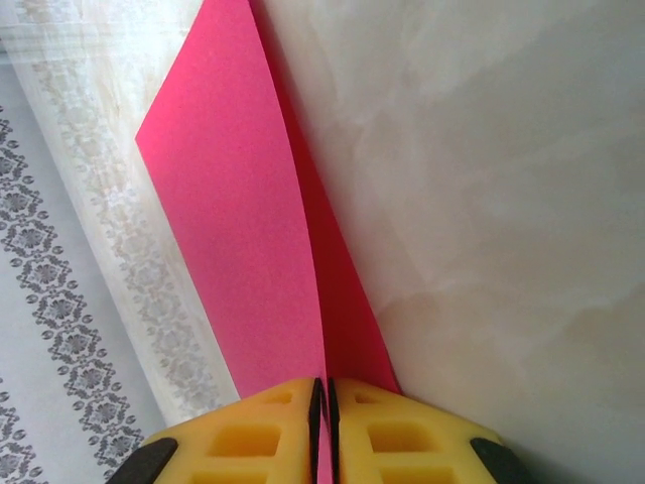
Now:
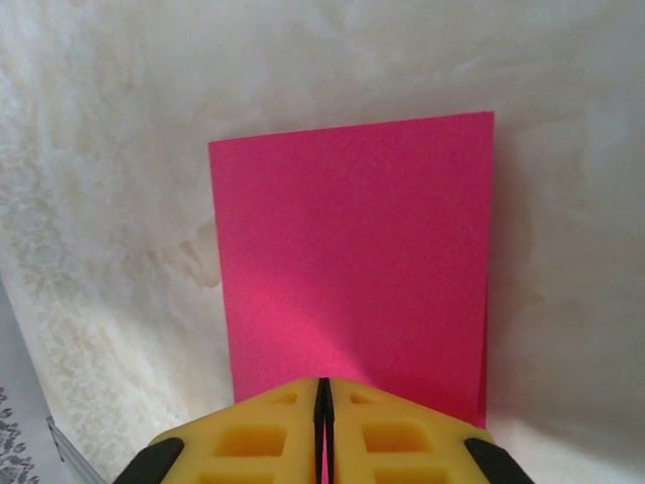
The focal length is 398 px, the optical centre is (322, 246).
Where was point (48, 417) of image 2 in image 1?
hidden
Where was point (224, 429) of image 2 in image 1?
on the gripper
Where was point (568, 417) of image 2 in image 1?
[438, 275]
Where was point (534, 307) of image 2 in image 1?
[361, 145]
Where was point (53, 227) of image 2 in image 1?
[129, 266]
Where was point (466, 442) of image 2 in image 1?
on the gripper
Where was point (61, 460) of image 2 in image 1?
out of view
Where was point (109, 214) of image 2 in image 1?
[143, 234]
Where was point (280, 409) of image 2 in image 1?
on the gripper
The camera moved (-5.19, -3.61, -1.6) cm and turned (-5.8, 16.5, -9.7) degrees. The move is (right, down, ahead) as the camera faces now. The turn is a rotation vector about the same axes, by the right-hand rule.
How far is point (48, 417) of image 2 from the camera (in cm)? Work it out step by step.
In image 1: hidden, so can't triangulate
Depth by eye ≈ 59.4 cm
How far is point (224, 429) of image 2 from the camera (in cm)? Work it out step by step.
In image 1: it moves with the camera, so can't triangulate
Depth by eye ≈ 6.8 cm
